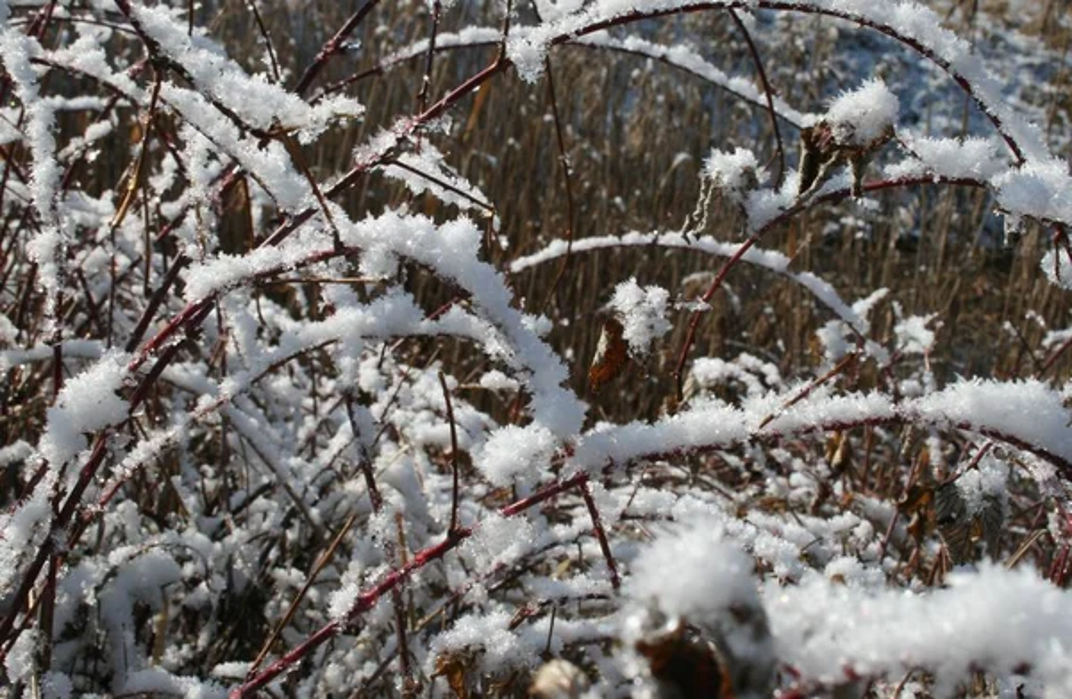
Please report the distance between the lens and the thin twig seen at (767,95). Measure in cm. 86.2
Please report the distance between the lens and the thorny stem seen at (767,227). Measure in cm. 81.7
Please report the distance between the lens and point (347,347). Measure in cm. 82.3
Please report the distance between the lens and point (636,6). Measure in cm. 75.9
Please report the distance between the lens and point (1063,190). Measure in cm. 72.2
Please report the distance between the lens and point (965,510). Measure in cm. 77.2
Length of the straight line joining the thin twig seen at (767,95) and the thorny stem seen at (767,227)? Measure in cm. 8.5
What is the distance between point (965,510) and point (347,347), measured point to point? Measure in cm. 30.8
